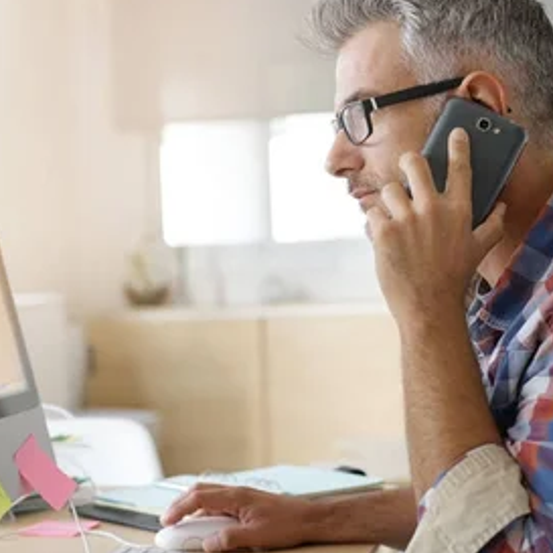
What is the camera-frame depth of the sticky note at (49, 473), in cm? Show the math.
Edge pixels: (19, 447), (68, 503)
Actual size parallel to the image plane: about 9.0 cm
Apparent size = sqrt((68 - 19)^2 + (503 - 447)^2) = 74 px
Focal length: about 1190 px
Distance = focal length * actual size / apparent size = 1190 * 9.0 / 74 = 144.7 cm
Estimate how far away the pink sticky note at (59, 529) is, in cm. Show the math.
Edge pixels: (21, 529), (96, 528)
Actual size parallel to the image plane: about 9.9 cm
Apparent size = sqrt((96 - 21)^2 + (529 - 528)^2) = 75 px
Distance = focal length * actual size / apparent size = 1190 * 9.9 / 75 = 157.1 cm
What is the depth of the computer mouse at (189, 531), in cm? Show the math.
Edge pixels: (154, 542), (234, 521)
Actual size parallel to the image plane: about 9.8 cm
Apparent size = sqrt((234 - 154)^2 + (542 - 521)^2) = 83 px
Distance = focal length * actual size / apparent size = 1190 * 9.8 / 83 = 140.5 cm
